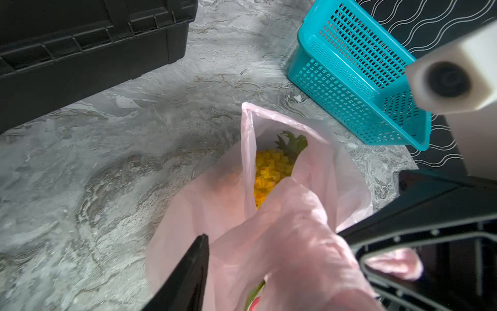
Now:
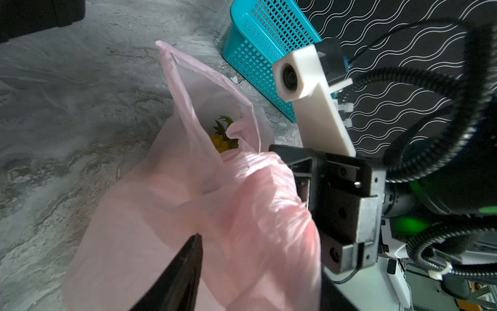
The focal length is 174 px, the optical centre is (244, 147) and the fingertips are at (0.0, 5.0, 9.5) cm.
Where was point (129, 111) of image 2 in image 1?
[205, 124]
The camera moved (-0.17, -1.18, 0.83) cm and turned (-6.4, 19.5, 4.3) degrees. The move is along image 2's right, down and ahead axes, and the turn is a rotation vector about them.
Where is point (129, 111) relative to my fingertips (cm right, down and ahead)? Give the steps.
In image 1: (205, 124)
Lens distortion: small
With the camera's turn undone = (205, 124) rotated by (6.4, -19.5, -4.3) degrees = (130, 104)
Disparity in y = 104 − 111 = -7 px, too small to triangulate
Depth ≈ 26.4 cm
Right of the camera ≈ -17.5 cm
Down from the camera ≈ -5.1 cm
From the fingertips = (right, down, depth) − fingertips = (-17.5, -5.1, 26.4) − (0.0, 5.0, 9.5) = (-17.5, -10.1, 16.9) cm
Between the fingers? no
